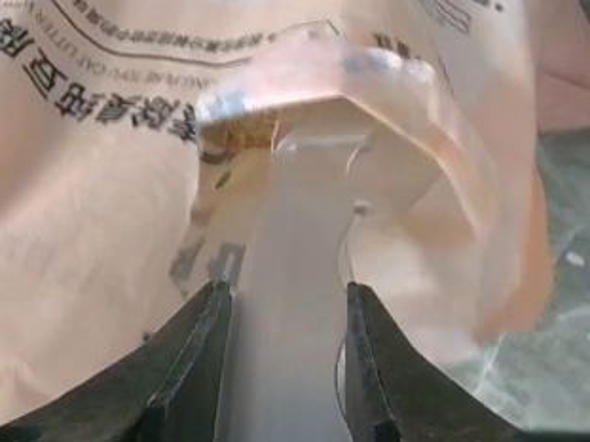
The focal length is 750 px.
Question: At what distance from the camera does the translucent white handle at x=298, y=232 appear? Reply in plain English.
Answer: In this image, the depth of the translucent white handle at x=298, y=232 is roughly 14.6 centimeters.

Question: Camera-to-pixel x=477, y=10 range? Reply in plain English.
Answer: Relative to the camera, pixel x=477, y=10 sits at a depth of 20.1 centimeters.

Question: How much further from the camera does pixel x=338, y=277 appear to be than pixel x=422, y=361? Reply in plain English.
Answer: The depth gap between pixel x=422, y=361 and the farther pixel x=338, y=277 is 3.9 centimeters.

